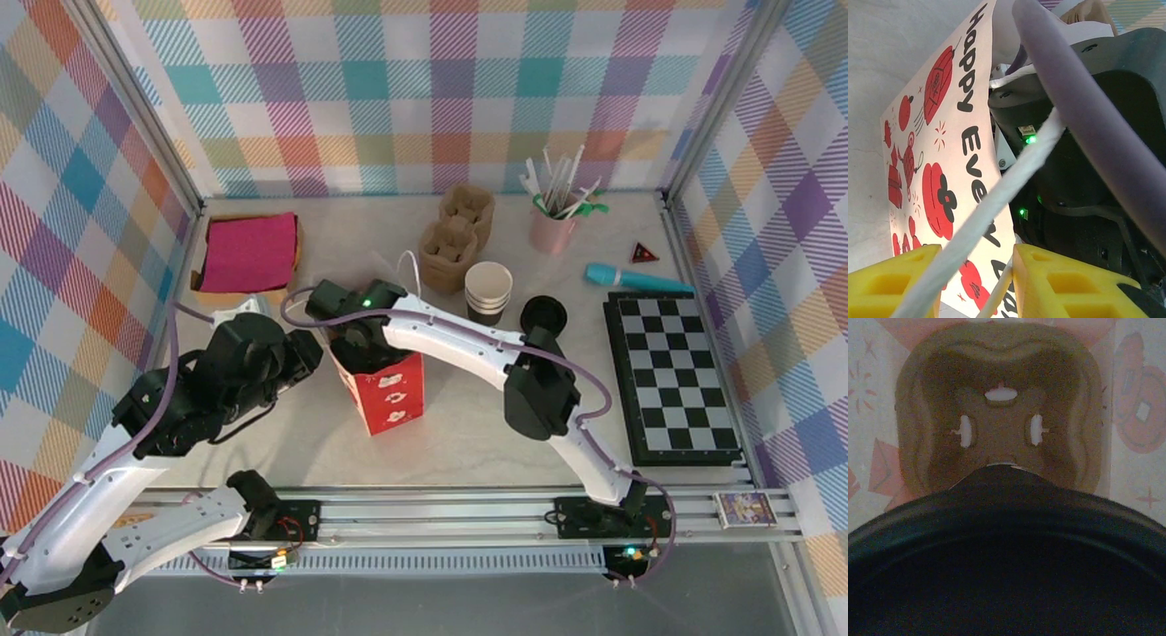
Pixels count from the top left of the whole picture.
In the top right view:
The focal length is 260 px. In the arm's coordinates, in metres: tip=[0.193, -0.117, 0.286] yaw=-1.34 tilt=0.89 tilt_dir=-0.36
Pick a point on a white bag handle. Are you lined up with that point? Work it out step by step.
White bag handle: at (986, 219)
Where the gripper would land if lowered straight down: (849, 235)
Gap right in the picture ≈ -0.016 m, ignoring height (the point only appears right of the landing spot because of the viewpoint)
Gap up in the picture ≈ 0.013 m
Picture right, in the arm's axes = (cos(yaw), sin(yaw)) = (cos(-1.34), sin(-1.34)) = (0.229, -0.973)
Picture up, in the arm's axes = (-sin(yaw), cos(yaw)) = (0.973, 0.229)
Move = gap right · picture right + gap up · picture up = -0.016 · (0.229, -0.973) + 0.013 · (0.973, 0.229) = (0.009, 0.019) m
Goal = tip + move = (0.193, -0.117) + (0.009, 0.019) = (0.202, -0.098) m
Distance to move = √(0.009² + 0.019²) = 0.021 m
Lined up (within 0.02 m)? 0.021 ≥ 0.02, so no
